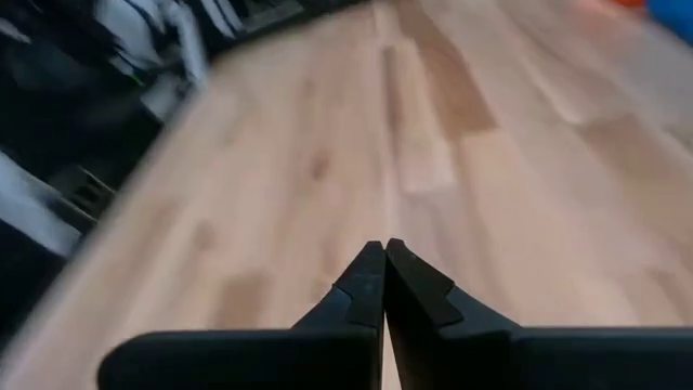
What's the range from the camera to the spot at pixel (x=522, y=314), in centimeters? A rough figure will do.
The spot at pixel (x=522, y=314) sits about 17 cm away.

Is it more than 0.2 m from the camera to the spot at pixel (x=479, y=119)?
yep

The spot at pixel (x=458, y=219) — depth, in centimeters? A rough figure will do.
Maybe 23 cm.

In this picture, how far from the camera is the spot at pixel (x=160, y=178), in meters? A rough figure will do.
It's 0.42 m away.

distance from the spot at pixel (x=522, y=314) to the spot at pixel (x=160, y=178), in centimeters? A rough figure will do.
My estimate is 40 cm.

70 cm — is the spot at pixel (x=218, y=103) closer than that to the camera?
yep

